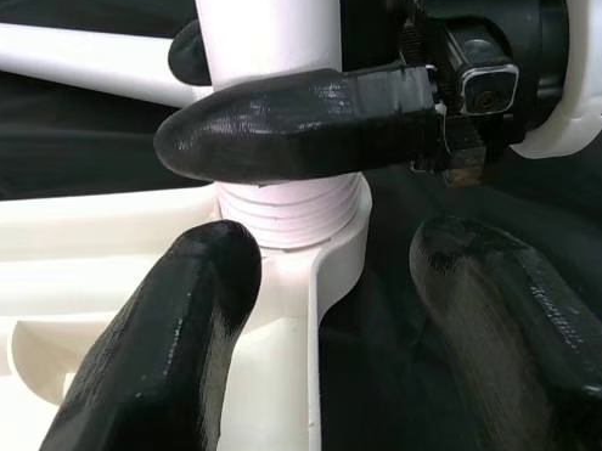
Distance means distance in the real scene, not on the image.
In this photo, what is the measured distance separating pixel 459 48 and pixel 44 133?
27.9 cm

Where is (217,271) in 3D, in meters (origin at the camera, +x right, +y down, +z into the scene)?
(-0.013, 0.007, 0.079)

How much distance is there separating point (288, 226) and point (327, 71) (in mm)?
66

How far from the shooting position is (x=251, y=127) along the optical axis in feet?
0.369

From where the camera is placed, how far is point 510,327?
66mm

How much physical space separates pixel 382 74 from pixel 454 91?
0.016m

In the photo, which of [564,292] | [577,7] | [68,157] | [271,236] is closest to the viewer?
[564,292]

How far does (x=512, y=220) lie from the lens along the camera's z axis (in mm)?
233

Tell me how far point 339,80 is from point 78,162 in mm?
218

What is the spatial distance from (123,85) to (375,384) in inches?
8.67

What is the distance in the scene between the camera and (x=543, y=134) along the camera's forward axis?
0.130 m

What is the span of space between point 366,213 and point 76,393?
13.9cm

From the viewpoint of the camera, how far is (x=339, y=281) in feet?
0.631

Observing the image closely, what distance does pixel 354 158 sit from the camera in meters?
0.115

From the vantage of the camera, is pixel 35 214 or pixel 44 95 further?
pixel 44 95

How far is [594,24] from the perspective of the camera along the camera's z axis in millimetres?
106

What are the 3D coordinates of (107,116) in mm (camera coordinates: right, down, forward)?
(-122, -70, 312)

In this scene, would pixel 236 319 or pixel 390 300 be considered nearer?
pixel 236 319

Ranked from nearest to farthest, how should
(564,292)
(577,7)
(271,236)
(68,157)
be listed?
(564,292) < (577,7) < (271,236) < (68,157)

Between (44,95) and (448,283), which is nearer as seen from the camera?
(448,283)

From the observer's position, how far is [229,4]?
0.117 meters

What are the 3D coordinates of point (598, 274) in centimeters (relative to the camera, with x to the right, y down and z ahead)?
(12.5, 2.0, 21.0)

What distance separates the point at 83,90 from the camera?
33.6 cm
